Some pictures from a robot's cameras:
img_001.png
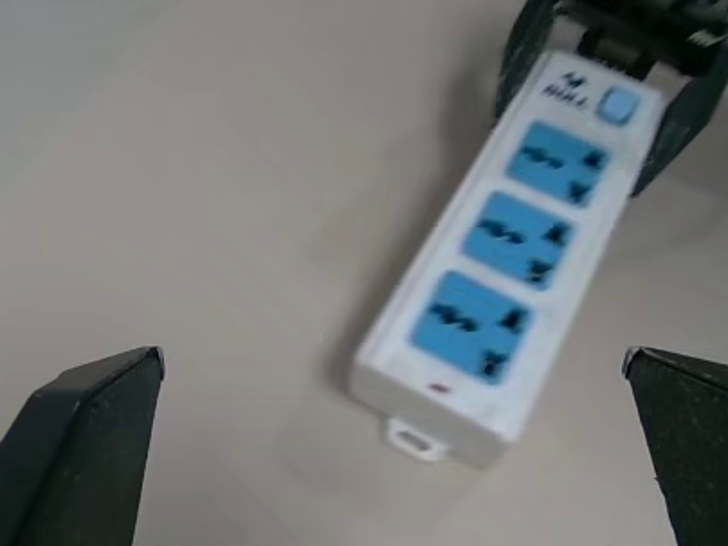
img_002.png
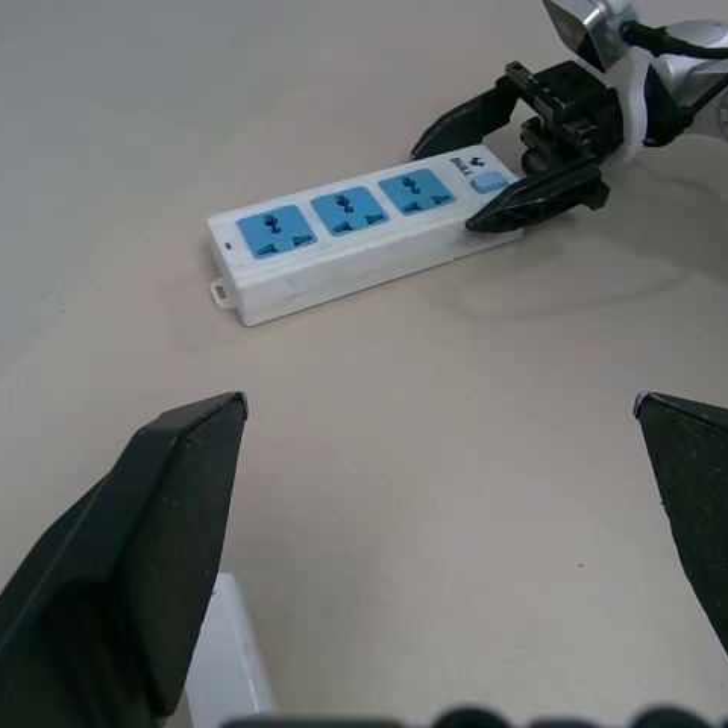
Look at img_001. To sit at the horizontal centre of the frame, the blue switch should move left.
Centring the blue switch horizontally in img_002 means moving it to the left.
